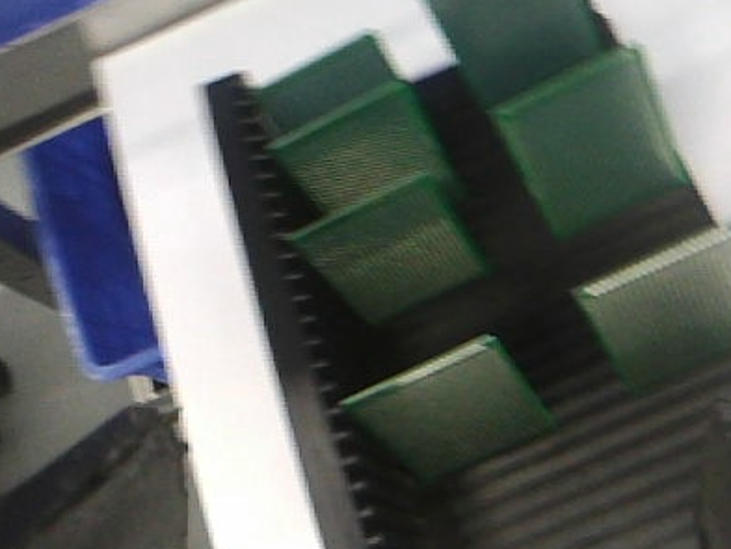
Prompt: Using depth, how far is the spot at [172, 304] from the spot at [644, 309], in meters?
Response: Measured in 3D, the distance from the spot at [172, 304] to the spot at [644, 309] is 0.244 meters.

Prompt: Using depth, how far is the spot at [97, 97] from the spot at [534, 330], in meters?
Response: Measured in 3D, the distance from the spot at [97, 97] to the spot at [534, 330] is 0.339 meters.

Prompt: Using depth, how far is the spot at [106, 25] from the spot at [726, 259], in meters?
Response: Measured in 3D, the distance from the spot at [106, 25] to the spot at [726, 259] is 0.366 meters.

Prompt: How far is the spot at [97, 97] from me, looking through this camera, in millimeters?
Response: The distance between the lens and the spot at [97, 97] is 583 millimeters.

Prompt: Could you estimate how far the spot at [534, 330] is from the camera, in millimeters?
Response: The spot at [534, 330] lies at roughly 383 millimeters from the camera.

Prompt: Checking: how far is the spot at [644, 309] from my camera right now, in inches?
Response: The z-distance from the camera to the spot at [644, 309] is 12.6 inches.

